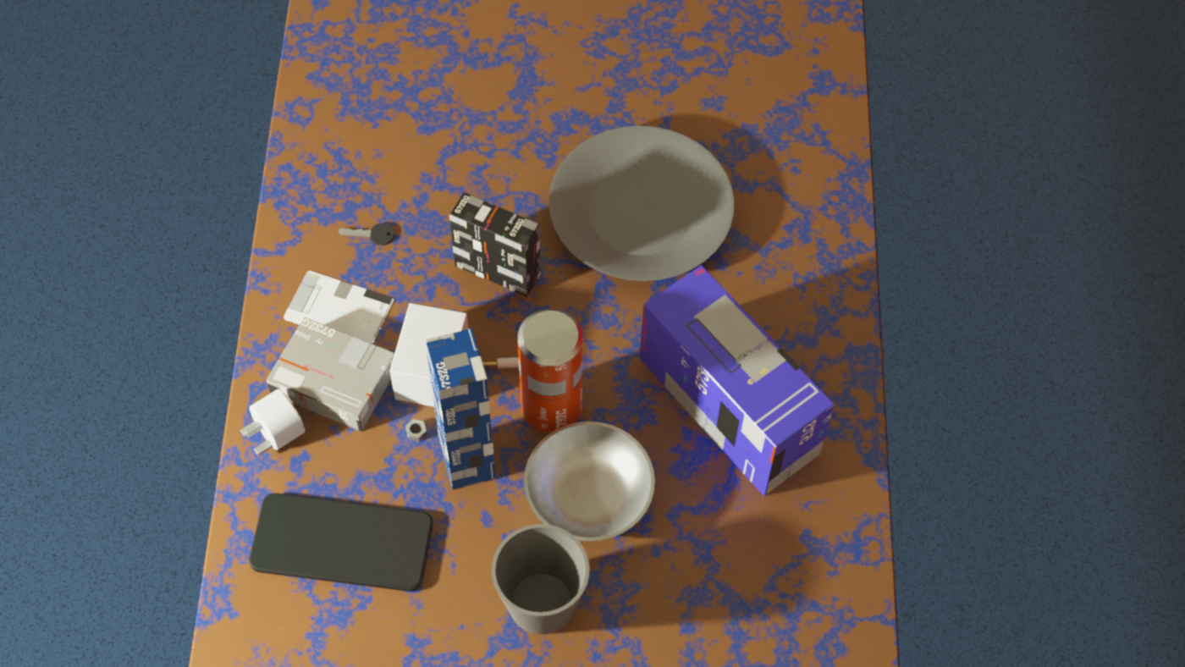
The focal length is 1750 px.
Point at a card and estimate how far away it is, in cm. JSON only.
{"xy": [339, 306], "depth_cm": 158.2}
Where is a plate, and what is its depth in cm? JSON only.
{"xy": [641, 203], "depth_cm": 163.7}
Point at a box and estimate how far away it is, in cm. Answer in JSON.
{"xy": [332, 373], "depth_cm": 151.8}
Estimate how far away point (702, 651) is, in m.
1.43
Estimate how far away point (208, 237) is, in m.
2.59
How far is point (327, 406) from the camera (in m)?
1.51
